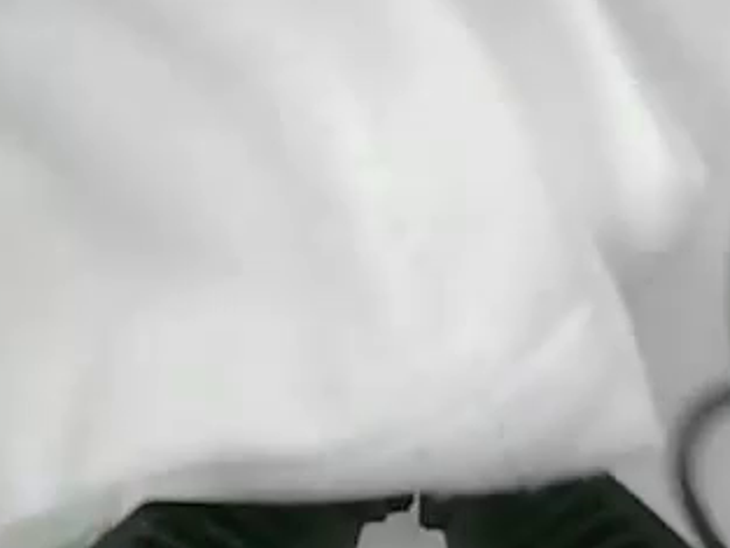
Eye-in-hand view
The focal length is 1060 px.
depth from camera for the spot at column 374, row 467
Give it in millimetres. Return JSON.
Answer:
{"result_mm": 113}
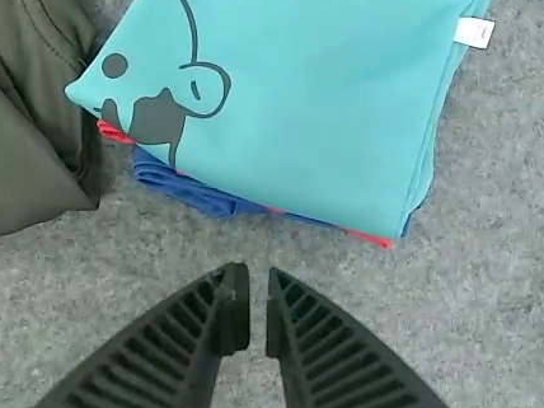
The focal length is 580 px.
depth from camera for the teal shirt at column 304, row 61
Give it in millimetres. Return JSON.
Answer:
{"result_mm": 235}
